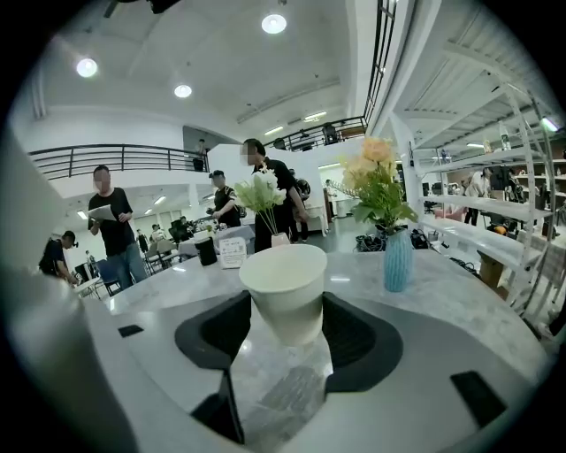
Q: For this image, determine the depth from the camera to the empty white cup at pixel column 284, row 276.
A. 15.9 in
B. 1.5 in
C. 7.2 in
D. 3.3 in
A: D.
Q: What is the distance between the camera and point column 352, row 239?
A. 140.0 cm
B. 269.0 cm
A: B.
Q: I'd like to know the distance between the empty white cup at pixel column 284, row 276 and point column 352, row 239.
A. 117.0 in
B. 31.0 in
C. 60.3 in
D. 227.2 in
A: A.
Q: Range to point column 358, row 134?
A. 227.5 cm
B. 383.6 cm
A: B.
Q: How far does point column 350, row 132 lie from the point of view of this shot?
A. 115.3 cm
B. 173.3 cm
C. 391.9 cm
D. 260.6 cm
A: C.
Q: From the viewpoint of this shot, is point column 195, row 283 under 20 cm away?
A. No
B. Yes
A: A.
